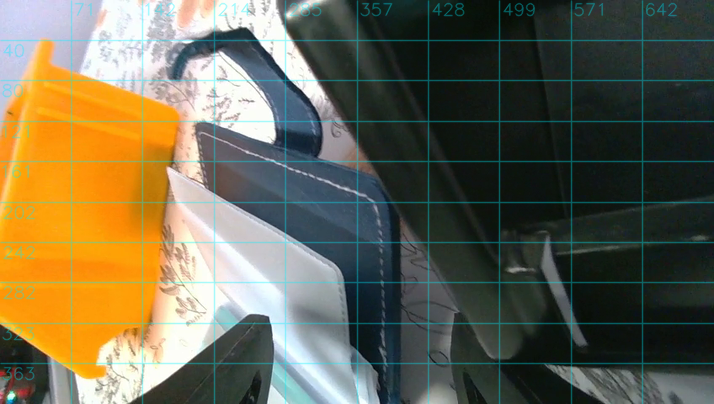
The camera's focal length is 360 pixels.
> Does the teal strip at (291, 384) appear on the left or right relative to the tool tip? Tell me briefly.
Left, as far as I can tell.
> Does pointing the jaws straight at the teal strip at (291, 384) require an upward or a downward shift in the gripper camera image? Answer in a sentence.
That's a move down.
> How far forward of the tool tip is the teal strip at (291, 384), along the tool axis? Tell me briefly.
1.2 cm ahead.
